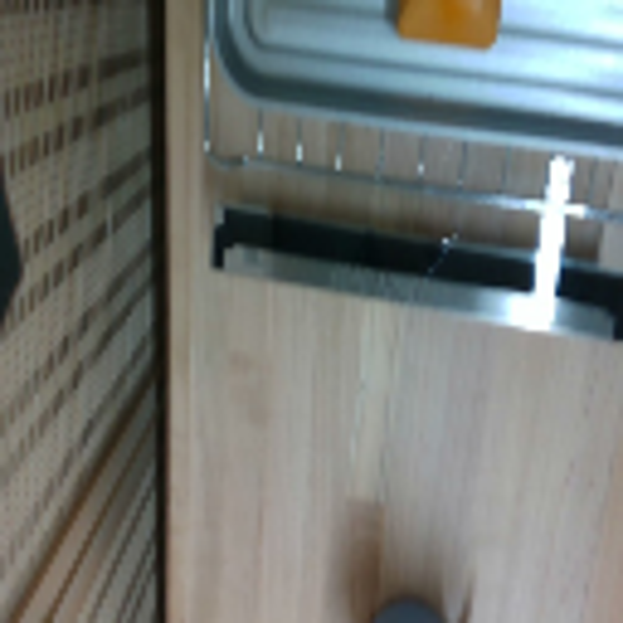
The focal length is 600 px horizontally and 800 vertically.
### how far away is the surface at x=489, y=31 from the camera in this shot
Measured from the camera, the surface at x=489, y=31 is 11.1 inches away.

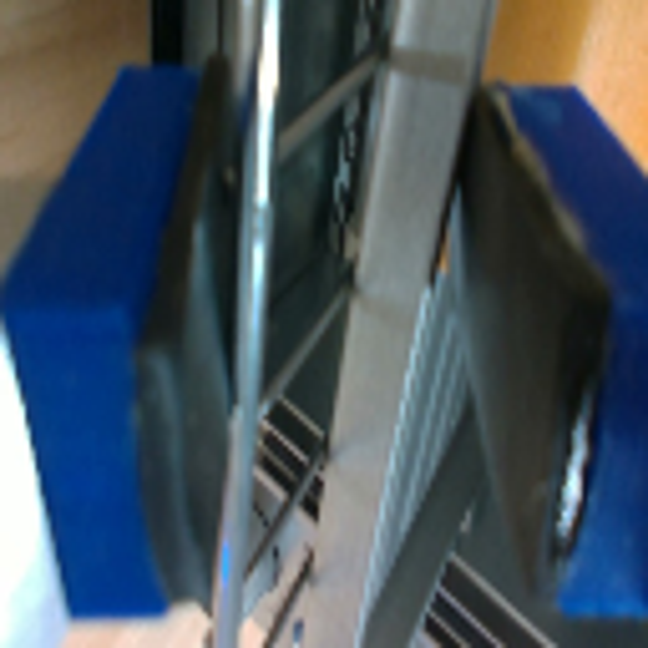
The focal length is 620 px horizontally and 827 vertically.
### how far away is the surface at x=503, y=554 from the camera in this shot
Measured from the camera, the surface at x=503, y=554 is 9.1 inches away.

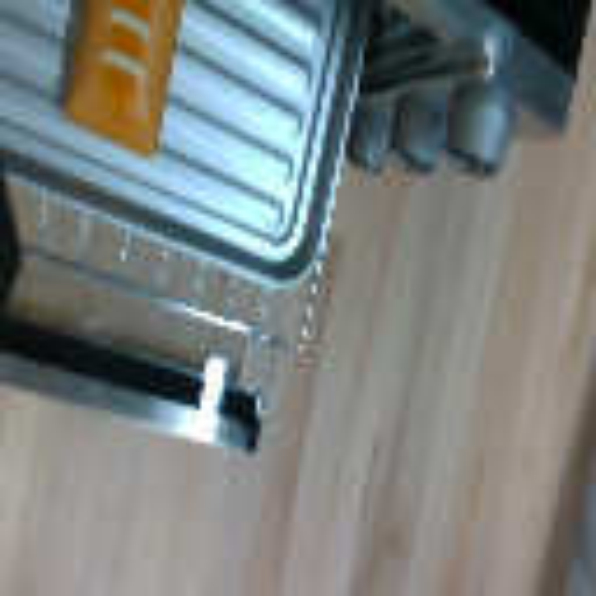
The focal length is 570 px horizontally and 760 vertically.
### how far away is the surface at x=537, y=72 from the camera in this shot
Measured from the camera, the surface at x=537, y=72 is 11.3 inches away.

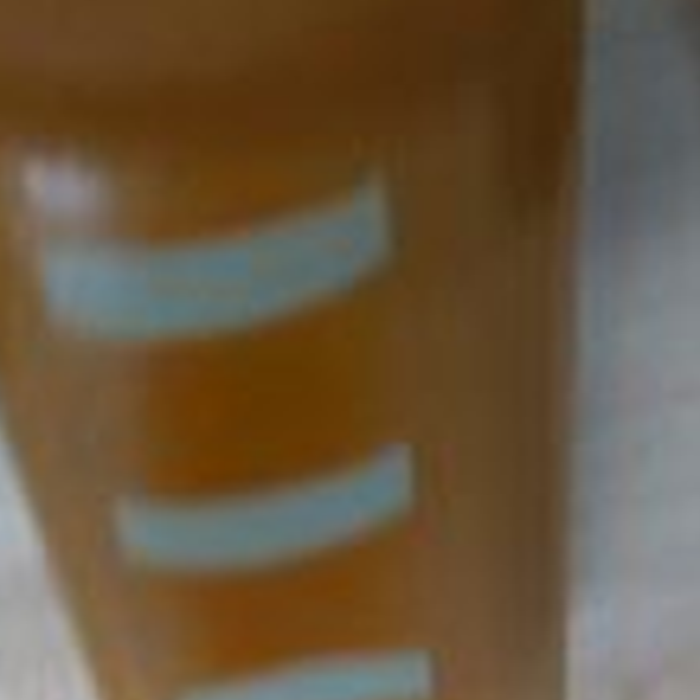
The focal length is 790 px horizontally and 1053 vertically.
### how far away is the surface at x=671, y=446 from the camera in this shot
Measured from the camera, the surface at x=671, y=446 is 3.5 inches away.

